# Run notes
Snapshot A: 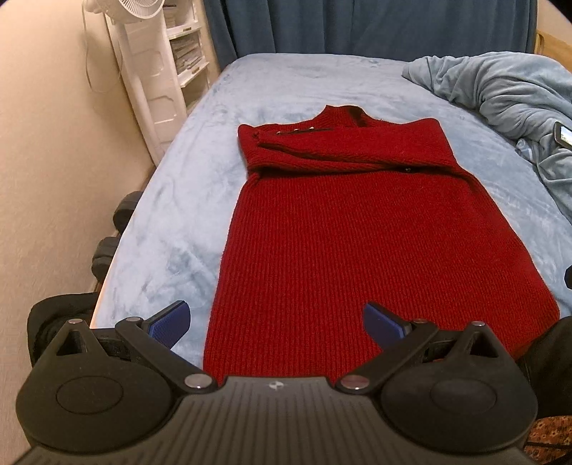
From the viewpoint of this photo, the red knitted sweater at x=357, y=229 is thirty-seven centimetres away.
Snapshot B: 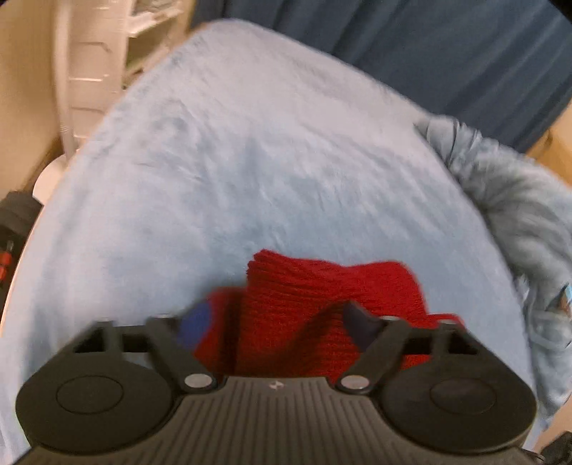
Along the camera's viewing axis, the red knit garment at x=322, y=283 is seventeen centimetres out.
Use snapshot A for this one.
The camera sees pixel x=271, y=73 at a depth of ninety-five centimetres.
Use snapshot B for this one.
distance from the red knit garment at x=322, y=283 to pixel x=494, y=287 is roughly sixty centimetres
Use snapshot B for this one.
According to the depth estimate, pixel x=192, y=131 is thirty-three centimetres from the camera.
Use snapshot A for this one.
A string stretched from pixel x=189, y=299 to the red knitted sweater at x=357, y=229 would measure twenty-four centimetres.
